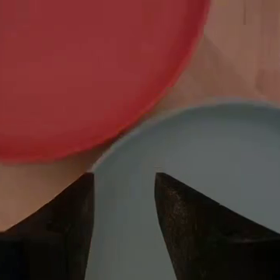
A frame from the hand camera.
* **the surface at column 130, row 177–the light blue plate at column 244, row 179 distance (inches):** 3.0
* **the surface at column 274, row 39 or the surface at column 108, row 82 in front:** surface at column 108, row 82
* **the light blue plate at column 244, row 179 depth from viewpoint (inches):** 6.9
* **range to the surface at column 209, row 179 (inches):** 6.8
* **the surface at column 116, row 186 camera distance (inches):** 6.1
* **Distance (the surface at column 202, row 175, the surface at column 108, row 82) (inches):** 3.4
* **depth at the surface at column 202, row 175 (inches):** 6.7
